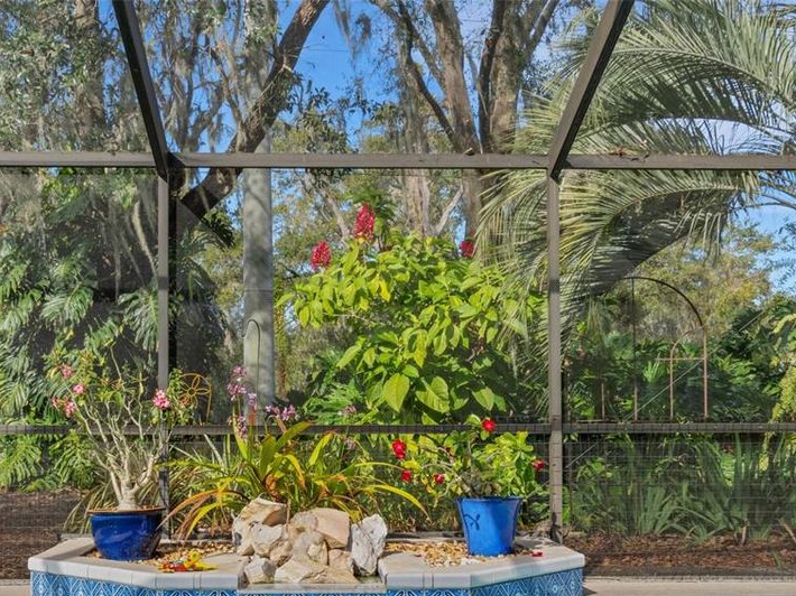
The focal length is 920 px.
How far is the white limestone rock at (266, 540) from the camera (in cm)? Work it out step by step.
Opposite edges: (250, 537), (288, 537)
Physical span: about 19.2 cm
Span in pixels = 288 - 250 = 38 px
Depth = focal length * physical span / span in pixels = 920 * 19.2 / 38 = 464.8 cm
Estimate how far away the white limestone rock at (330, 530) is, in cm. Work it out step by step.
Opposite edges: (315, 528), (351, 528)
Physical span: about 18.4 cm
Span in pixels = 351 - 315 = 36 px
Depth = focal length * physical span / span in pixels = 920 * 18.4 / 36 = 470.2 cm
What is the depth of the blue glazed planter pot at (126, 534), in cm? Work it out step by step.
Opposite edges: (91, 534), (161, 534)
Physical span: about 35.6 cm
Span in pixels = 161 - 91 = 70 px
Depth = focal length * physical span / span in pixels = 920 * 35.6 / 70 = 467.9 cm
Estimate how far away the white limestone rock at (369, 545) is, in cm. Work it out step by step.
Opposite edges: (370, 515), (369, 576)
Physical span: about 30.9 cm
Span in pixels = sqrt((370 - 369)^2 + (576 - 515)^2) = 61 px
Depth = focal length * physical span / span in pixels = 920 * 30.9 / 61 = 466.0 cm
